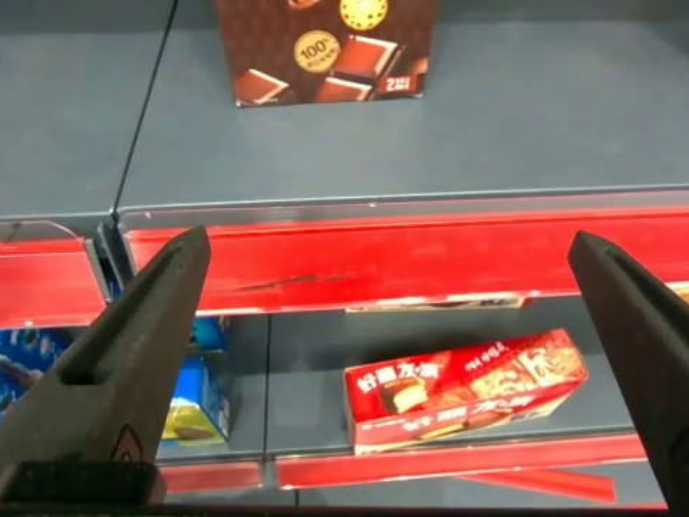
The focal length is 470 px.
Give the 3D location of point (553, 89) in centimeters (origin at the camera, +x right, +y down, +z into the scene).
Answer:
(10.7, -8.7, 23.6)

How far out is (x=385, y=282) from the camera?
207 mm

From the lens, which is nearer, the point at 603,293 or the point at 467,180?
the point at 603,293

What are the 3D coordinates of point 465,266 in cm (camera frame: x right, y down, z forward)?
(5.4, 0.4, 20.5)

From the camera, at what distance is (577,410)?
21.93 inches

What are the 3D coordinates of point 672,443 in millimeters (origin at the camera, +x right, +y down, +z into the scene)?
(59, 33, 82)

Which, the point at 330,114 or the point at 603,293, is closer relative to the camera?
the point at 603,293

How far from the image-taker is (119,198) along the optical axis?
199 millimetres

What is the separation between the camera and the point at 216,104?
9.04 inches

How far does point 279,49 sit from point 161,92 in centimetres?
6.9

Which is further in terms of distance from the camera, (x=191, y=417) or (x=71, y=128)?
(x=191, y=417)

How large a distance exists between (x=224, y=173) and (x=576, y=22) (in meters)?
0.224

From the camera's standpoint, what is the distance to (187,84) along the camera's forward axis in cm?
23.9

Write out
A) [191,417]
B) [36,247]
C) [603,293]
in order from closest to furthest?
[603,293] < [36,247] < [191,417]

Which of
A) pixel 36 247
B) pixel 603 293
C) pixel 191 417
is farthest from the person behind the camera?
pixel 191 417

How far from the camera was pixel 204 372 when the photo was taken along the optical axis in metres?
0.472

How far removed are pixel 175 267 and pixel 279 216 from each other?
0.293ft

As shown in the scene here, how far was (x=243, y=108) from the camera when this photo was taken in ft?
0.748

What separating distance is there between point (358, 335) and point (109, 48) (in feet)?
1.456

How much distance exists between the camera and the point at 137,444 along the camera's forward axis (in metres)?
0.081

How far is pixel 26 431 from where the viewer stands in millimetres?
67

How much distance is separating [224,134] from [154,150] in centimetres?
3.2

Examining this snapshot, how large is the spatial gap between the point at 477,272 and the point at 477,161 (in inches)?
1.95
